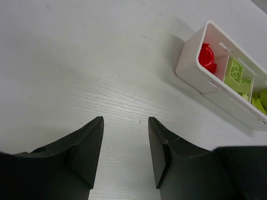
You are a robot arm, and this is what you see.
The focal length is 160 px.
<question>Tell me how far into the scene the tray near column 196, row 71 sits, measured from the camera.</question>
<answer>around 25.7 centimetres</answer>
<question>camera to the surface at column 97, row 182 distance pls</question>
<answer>around 21.7 centimetres</answer>
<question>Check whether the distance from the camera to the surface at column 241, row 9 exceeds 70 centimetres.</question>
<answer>no</answer>
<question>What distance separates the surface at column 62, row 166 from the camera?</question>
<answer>around 6.4 centimetres</answer>
